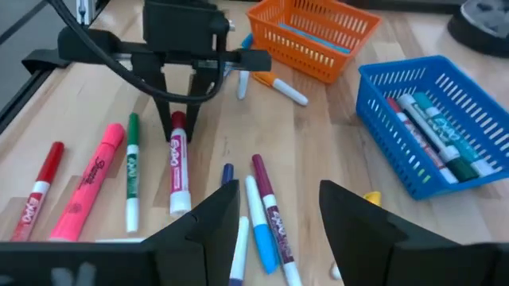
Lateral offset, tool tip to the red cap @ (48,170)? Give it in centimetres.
About 20.9 cm to the left, I think.
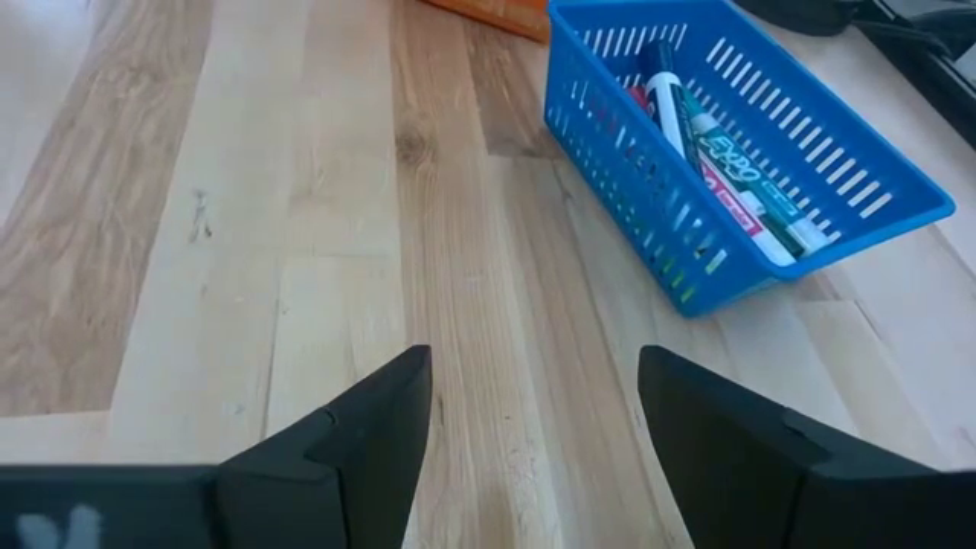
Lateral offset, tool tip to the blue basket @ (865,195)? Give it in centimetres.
About 15.4 cm to the right, I think.
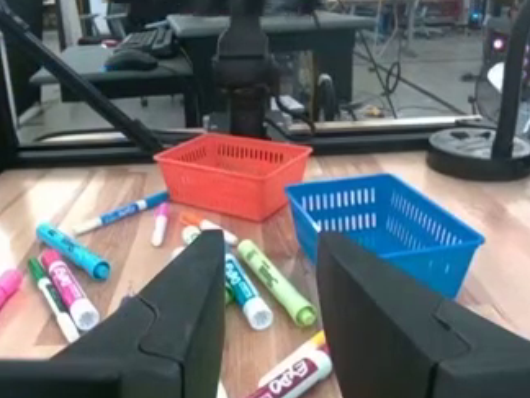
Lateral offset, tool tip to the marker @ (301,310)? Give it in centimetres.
About 4.7 cm to the right, I think.
